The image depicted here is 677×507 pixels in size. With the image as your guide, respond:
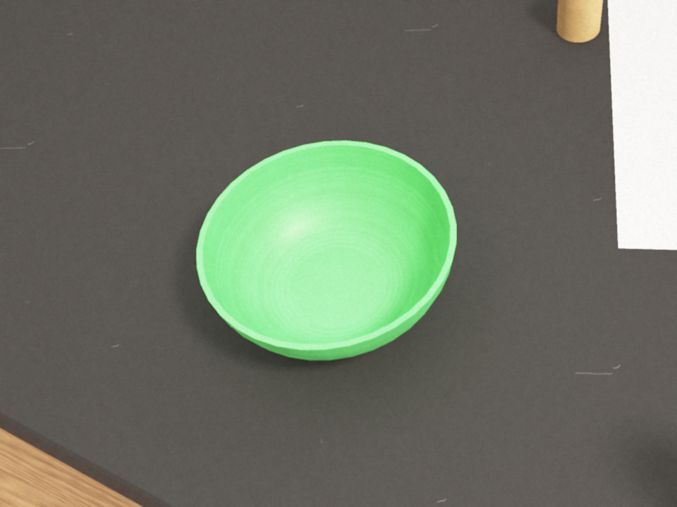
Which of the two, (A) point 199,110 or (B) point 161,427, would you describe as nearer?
(B) point 161,427

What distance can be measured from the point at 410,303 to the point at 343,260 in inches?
2.08

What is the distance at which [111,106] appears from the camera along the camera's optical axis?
24.98 inches

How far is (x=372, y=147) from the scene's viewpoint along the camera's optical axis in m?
0.515

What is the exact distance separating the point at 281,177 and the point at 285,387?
0.118m

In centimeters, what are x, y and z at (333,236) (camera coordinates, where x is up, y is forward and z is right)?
(0.9, 53.6, -0.3)

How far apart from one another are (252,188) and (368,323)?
0.098 m

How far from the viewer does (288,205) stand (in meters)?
0.534

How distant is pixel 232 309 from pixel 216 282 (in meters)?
0.017

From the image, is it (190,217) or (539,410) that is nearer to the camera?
(539,410)

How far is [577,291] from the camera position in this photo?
498 mm

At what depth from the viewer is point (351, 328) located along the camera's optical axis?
1.635 feet

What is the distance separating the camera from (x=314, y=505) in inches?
17.63

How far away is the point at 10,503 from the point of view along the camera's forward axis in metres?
1.521

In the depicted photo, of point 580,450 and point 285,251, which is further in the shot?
point 285,251

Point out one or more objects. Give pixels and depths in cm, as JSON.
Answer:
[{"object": "bowl", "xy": [327, 249], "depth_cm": 53.2}]

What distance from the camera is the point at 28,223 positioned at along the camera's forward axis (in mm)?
581

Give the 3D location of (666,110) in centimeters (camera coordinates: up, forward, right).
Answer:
(8.5, 56.4, 19.4)
